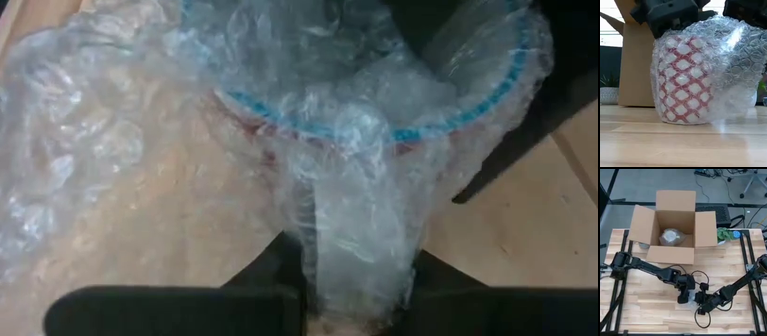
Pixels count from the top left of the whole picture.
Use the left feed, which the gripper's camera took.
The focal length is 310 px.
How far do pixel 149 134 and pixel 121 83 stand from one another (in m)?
0.042

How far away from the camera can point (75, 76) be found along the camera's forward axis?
0.182 metres

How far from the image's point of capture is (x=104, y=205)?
150 mm

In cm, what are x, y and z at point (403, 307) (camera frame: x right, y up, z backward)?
(2.1, -2.8, -6.2)

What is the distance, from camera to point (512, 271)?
0.144m

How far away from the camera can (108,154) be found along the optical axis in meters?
0.164

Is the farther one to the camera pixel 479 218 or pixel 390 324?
pixel 479 218

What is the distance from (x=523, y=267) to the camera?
0.475 ft

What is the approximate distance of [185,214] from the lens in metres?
0.151

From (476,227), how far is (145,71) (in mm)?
208

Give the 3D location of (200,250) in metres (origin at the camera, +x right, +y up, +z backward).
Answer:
(-0.046, -0.039, -0.142)

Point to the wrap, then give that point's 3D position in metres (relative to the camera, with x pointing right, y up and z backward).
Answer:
(362, 243), at (0.014, -0.016, -0.066)

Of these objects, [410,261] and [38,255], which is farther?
[38,255]

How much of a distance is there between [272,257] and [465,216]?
0.422 feet

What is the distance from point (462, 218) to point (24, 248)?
21.1 centimetres

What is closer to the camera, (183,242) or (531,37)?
(531,37)

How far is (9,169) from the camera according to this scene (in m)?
0.160

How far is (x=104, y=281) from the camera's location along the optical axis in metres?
0.133
